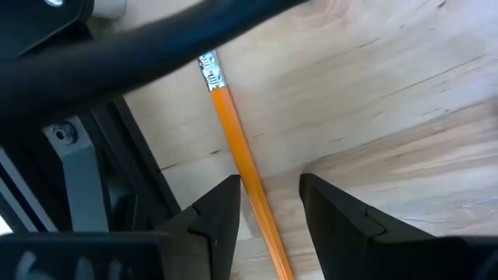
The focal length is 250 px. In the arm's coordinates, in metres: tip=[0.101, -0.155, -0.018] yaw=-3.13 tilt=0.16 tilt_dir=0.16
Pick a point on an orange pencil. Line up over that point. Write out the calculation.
Orange pencil: at (236, 148)
Spot straight below the gripper: (274, 186)
Offset right in the image ≈ -0.016 m
Offset up in the image ≈ 0.018 m
Image right, in the arm's axes = (cos(yaw), sin(yaw)) = (cos(-3.13), sin(-3.13)) = (-1.000, -0.012)
Image up, in the arm's axes = (-sin(yaw), cos(yaw)) = (0.012, -1.000)
Move = offset right · image right + offset up · image up = -0.016 · (-1.000, -0.012) + 0.018 · (0.012, -1.000) = (0.016, -0.018) m
Target = tip + move = (0.101, -0.155) + (0.016, -0.018) = (0.117, -0.173) m
Length of the move = √(0.016² + (-0.018)²) = 0.024 m
Lined up before moving (within 0.02 m)? 0.024 ≥ 0.02, so no
